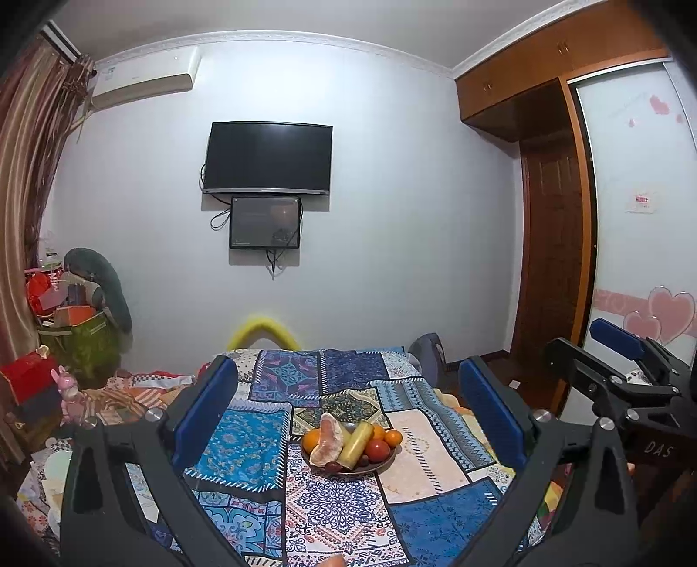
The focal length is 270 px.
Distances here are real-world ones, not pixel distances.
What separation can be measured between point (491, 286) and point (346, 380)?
1772 millimetres

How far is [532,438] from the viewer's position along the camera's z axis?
5.3 centimetres

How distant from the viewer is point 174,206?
1.289 meters

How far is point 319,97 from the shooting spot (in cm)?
143.9

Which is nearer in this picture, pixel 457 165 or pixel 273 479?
pixel 273 479

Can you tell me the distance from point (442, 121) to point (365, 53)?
0.800 m

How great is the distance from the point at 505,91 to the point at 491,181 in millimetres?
818

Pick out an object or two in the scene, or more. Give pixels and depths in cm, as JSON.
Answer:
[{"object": "red fruit", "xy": [378, 449], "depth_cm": 43.7}, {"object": "table", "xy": [344, 502], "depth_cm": 34.2}, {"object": "TV", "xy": [268, 159], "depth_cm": 134.8}, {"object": "yellow-green long fruit", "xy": [357, 442], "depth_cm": 43.8}]

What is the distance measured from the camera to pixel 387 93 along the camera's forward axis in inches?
61.50

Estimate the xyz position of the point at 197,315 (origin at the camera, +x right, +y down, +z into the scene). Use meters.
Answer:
(-0.905, 0.208, 1.412)

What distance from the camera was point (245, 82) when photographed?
1.279 meters

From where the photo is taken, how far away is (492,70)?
127.4 cm

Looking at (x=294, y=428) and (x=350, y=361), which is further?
(x=350, y=361)

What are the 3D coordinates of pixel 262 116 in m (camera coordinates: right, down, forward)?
(-0.534, -1.007, 1.360)

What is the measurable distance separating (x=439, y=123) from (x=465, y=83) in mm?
496

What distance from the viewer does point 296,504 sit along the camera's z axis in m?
0.324

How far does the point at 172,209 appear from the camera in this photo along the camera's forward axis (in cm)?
128.7

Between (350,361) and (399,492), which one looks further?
(350,361)
